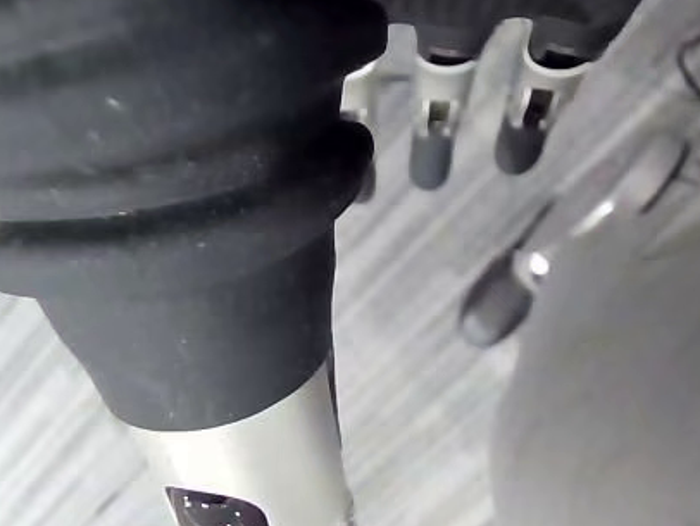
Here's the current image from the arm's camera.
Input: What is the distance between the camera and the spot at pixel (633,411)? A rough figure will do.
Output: 3 in.
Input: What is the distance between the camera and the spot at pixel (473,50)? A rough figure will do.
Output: 5 in.
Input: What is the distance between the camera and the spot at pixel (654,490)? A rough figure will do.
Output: 3 in.
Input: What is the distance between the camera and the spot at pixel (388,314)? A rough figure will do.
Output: 23 in.
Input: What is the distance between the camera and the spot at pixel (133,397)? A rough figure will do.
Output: 3 in.
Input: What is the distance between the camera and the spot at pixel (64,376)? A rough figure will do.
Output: 30 in.
